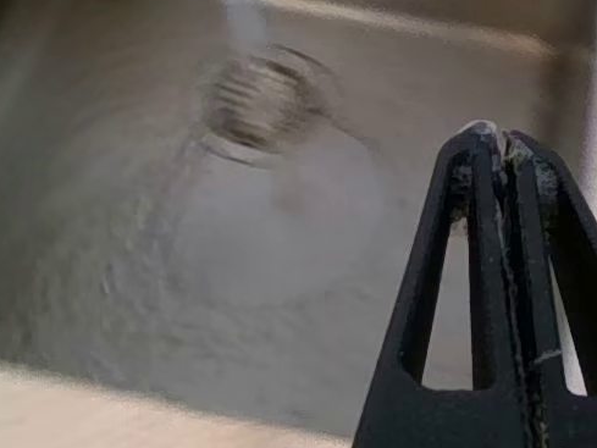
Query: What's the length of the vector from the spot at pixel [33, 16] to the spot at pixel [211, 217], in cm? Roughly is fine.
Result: 25 centimeters
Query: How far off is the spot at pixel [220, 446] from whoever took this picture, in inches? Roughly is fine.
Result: 14 inches or so.
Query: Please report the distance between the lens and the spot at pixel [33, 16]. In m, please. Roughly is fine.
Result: Approximately 0.71 meters.
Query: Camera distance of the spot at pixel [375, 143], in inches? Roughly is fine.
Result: 25 inches.
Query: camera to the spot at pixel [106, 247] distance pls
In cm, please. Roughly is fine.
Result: About 63 centimeters from the camera.
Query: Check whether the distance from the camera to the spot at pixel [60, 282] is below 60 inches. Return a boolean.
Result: True
